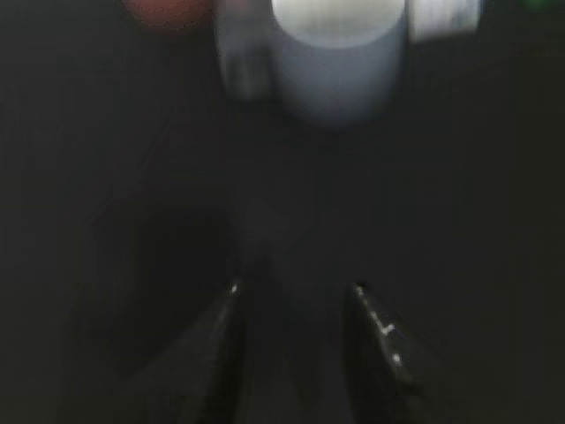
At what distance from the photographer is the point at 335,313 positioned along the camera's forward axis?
0.761ft

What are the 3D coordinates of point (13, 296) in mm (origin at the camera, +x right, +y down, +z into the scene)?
(-150, 55, 244)

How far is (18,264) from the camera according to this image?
0.822ft

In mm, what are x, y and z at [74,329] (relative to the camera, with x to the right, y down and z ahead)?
(-112, 71, 236)

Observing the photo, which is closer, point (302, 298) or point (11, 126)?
point (302, 298)

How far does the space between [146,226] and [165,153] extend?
49 mm

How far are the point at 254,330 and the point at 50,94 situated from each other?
21.0cm

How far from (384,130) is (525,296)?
0.121m

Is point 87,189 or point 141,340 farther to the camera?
point 87,189

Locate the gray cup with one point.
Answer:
(340, 62)

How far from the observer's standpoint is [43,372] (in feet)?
0.752

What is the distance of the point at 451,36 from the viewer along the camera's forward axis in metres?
0.294

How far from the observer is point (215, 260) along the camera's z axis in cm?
24.6

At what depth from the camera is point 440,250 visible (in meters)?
0.242

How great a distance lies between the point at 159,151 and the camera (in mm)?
274

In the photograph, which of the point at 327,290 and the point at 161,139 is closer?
the point at 327,290

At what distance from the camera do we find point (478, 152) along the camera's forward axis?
0.263 metres

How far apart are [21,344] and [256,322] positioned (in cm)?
12.6
